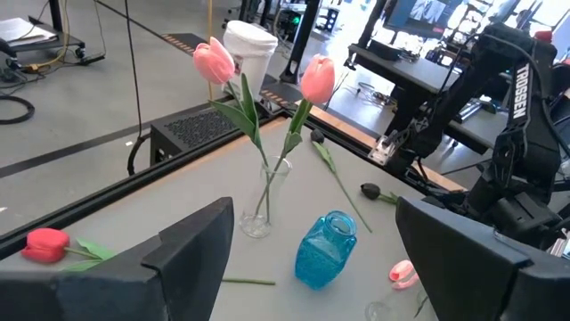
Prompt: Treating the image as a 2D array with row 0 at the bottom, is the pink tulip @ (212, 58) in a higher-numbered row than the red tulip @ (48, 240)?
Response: yes

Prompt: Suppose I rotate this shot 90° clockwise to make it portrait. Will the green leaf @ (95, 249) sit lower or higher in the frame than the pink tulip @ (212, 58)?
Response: higher

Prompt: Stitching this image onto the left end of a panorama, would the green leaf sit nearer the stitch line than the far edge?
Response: no

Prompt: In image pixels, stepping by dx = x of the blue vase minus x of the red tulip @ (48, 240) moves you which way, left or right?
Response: right

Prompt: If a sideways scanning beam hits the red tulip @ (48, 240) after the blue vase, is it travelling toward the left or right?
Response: left

